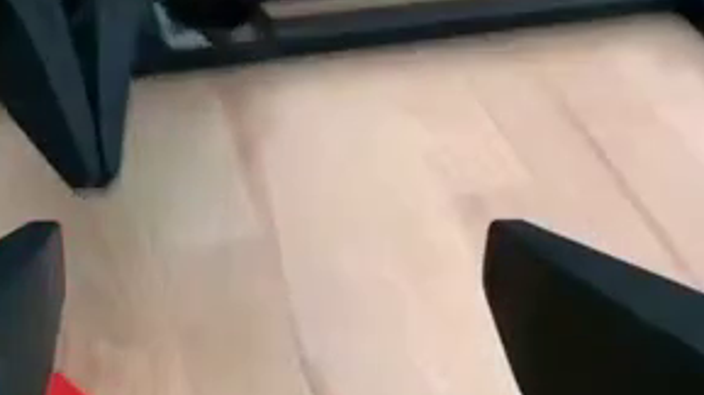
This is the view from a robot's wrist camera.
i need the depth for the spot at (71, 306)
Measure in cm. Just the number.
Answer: 32.6
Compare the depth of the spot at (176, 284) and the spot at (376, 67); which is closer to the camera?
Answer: spot at (176, 284)
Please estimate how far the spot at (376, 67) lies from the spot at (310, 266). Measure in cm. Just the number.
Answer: 14.5
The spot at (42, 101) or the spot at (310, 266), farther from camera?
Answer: spot at (310, 266)
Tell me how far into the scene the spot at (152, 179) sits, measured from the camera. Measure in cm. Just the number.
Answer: 37.7
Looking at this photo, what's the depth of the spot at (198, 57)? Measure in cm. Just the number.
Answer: 42.7
